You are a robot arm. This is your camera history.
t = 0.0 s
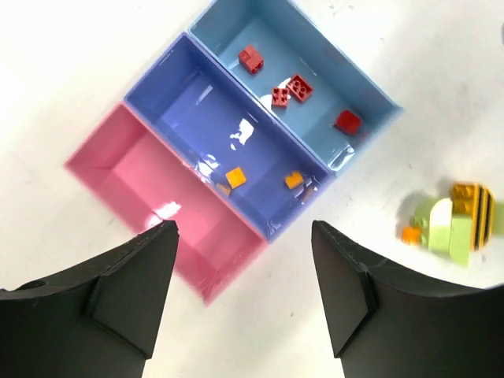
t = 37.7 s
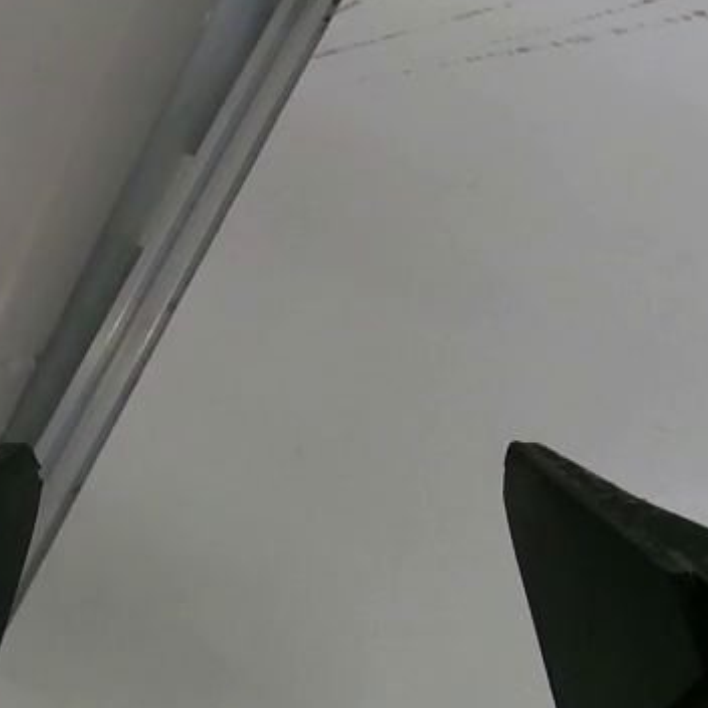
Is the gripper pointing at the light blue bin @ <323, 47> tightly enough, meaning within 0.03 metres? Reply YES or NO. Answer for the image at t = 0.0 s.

NO

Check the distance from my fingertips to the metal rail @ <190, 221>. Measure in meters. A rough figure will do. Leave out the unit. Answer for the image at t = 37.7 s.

0.34

